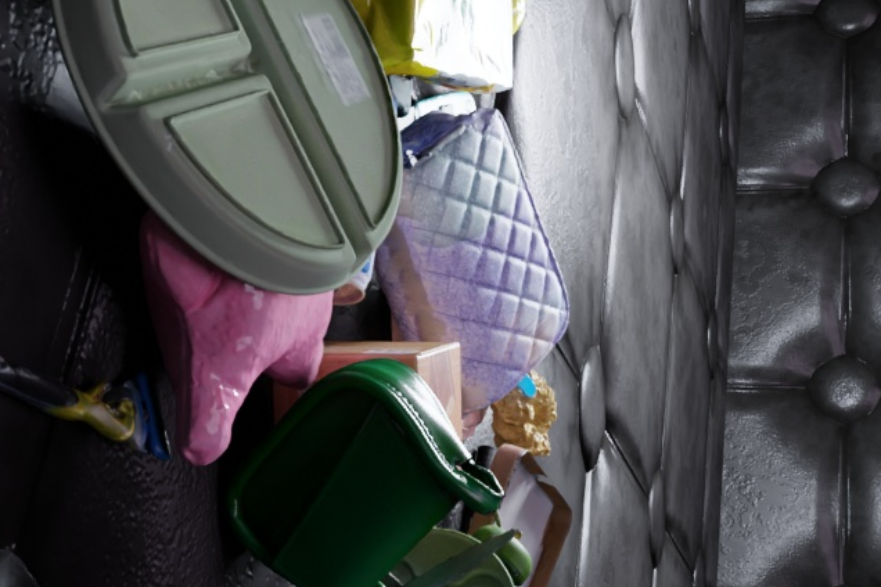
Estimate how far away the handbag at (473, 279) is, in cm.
89.5
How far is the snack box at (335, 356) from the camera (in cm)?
77.0
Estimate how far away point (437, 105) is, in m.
1.00
